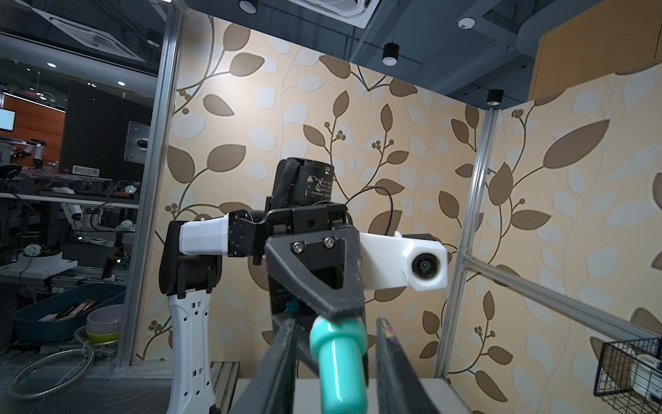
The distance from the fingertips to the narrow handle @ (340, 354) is 0.4 in.
